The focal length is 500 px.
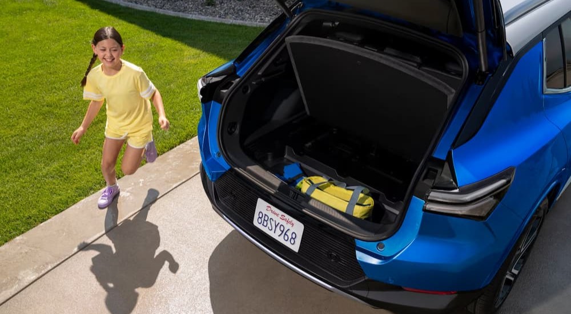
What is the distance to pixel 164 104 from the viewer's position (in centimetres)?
496

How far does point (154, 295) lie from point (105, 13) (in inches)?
237

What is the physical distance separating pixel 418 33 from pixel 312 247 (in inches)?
45.5

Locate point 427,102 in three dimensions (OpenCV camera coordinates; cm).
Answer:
(75, -29, 266)

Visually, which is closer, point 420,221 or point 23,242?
point 420,221

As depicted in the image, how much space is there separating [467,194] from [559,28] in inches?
53.6

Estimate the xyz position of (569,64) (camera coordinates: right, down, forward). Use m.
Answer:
(1.63, -0.53, 2.87)

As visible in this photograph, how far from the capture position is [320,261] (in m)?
2.41

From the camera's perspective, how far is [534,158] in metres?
2.33

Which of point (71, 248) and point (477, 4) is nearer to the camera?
point (477, 4)

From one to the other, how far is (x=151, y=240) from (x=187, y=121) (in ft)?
5.45

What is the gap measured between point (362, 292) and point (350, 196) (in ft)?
1.70

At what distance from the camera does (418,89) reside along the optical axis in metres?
2.63

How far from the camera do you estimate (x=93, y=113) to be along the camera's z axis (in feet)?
10.9

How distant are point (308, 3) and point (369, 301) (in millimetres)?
1641

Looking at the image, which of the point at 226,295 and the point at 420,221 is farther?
the point at 226,295

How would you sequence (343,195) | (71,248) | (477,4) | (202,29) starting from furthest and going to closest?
(202,29)
(71,248)
(343,195)
(477,4)

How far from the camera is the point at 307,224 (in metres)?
2.44

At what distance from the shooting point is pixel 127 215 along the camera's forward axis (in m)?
3.53

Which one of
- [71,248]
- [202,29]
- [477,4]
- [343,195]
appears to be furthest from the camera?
[202,29]

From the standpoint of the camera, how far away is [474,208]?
2.02m

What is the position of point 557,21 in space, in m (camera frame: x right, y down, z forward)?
(1.46, -0.73, 2.69)

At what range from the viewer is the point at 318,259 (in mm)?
2418
